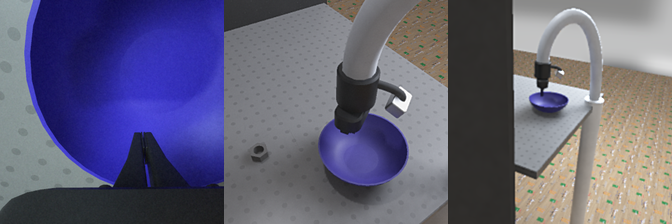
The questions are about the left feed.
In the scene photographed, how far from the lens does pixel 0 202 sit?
22.9 centimetres

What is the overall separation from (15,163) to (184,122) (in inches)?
7.38

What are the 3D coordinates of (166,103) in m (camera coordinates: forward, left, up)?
(0.143, -0.049, 0.008)

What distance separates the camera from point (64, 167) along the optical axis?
19.2cm

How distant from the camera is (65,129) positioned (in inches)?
4.81

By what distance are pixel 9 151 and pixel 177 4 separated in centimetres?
20.8

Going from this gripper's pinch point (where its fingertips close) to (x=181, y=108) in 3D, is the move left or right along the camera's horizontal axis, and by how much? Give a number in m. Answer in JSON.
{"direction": "right", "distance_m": 0.043}

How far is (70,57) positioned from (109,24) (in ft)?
0.11

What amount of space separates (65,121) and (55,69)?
0.119ft

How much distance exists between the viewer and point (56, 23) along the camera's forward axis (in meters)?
0.10

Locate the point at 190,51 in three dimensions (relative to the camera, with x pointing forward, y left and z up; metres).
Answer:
(0.123, -0.061, 0.047)

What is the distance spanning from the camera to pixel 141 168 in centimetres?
7.5

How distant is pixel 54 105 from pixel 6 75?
67 mm

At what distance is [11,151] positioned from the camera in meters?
0.19

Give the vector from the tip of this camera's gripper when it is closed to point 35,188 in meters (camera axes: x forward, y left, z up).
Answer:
(0.107, 0.113, -0.077)

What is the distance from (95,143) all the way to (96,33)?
3.28 inches

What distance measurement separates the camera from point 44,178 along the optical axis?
0.20 meters

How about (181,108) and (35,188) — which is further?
(35,188)

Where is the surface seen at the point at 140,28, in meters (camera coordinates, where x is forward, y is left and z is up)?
(0.119, -0.021, 0.061)

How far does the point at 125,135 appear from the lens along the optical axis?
149 mm

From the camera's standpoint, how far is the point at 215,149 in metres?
0.13
